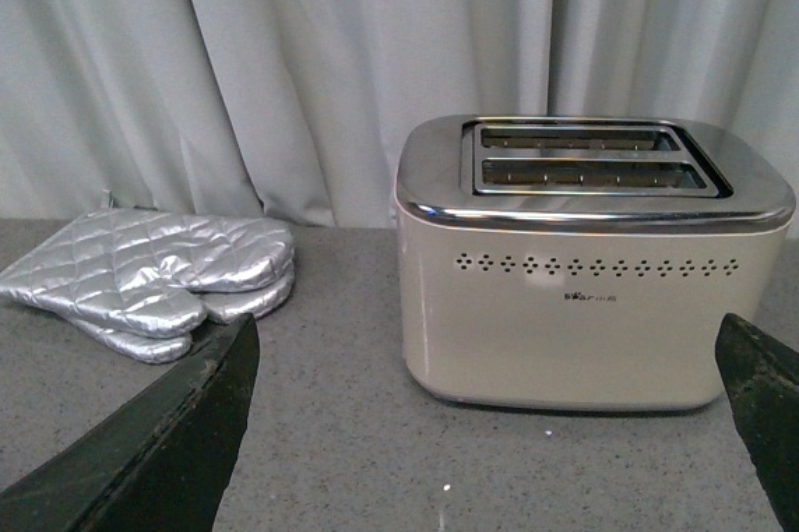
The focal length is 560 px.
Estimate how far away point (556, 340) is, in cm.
36.6
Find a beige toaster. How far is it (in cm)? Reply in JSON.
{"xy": [580, 252], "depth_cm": 32.6}
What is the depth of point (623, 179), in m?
0.371
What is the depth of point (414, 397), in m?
0.430
